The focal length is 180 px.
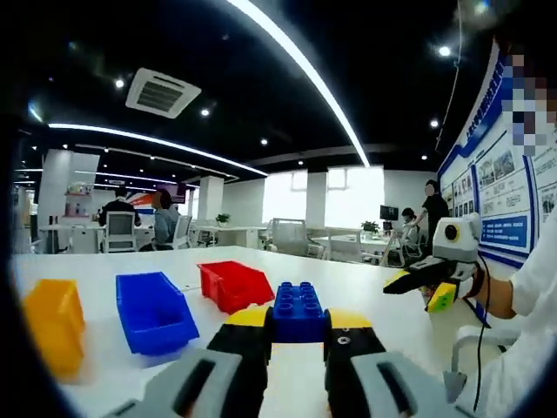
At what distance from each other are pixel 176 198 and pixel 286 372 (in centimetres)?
331.0

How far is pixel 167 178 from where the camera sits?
5.27 metres

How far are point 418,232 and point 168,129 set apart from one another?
18.487ft

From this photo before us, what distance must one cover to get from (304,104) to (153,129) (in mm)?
2988

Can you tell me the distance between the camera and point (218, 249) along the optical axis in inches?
42.89

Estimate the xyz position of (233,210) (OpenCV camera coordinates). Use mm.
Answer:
(-1933, -488, 5962)

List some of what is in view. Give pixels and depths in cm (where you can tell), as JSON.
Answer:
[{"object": "blue block", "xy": [298, 311], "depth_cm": 10.3}, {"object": "white table", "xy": [366, 292], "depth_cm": 48.6}, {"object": "blue-edged poster wall", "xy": [495, 183]}, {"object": "dark ceiling", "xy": [287, 25]}, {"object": "air vent", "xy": [164, 91], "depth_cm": 138.0}]

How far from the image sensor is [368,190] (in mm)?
4477

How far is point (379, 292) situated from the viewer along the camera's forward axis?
0.48m

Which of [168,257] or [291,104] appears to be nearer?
[168,257]

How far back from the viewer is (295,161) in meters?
4.80

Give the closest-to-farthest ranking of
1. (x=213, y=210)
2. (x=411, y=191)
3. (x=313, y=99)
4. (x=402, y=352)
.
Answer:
(x=402, y=352)
(x=313, y=99)
(x=411, y=191)
(x=213, y=210)

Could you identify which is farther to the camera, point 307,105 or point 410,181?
point 410,181

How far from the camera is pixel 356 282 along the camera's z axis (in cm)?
58.6

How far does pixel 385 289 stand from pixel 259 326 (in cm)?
17.2

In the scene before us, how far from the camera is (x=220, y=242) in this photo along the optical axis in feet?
14.59

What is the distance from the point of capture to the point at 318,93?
2.18 meters

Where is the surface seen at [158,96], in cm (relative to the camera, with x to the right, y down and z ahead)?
(-167.9, -163.0, 142.3)
